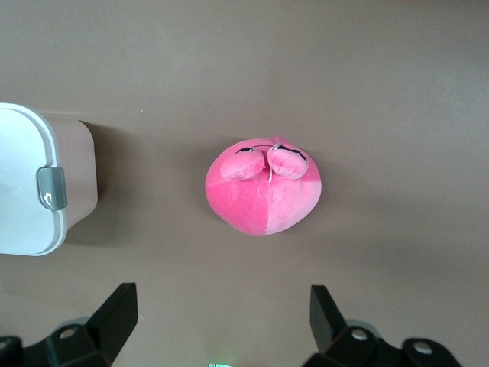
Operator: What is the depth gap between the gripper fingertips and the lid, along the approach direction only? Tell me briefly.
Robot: Roughly 0.276 meters ahead of the tips.
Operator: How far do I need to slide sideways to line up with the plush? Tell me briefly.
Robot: From here, 0.038 meters right.
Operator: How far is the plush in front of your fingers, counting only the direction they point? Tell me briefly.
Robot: Still 0.255 meters.
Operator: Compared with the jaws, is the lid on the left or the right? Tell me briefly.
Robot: Easy: left.
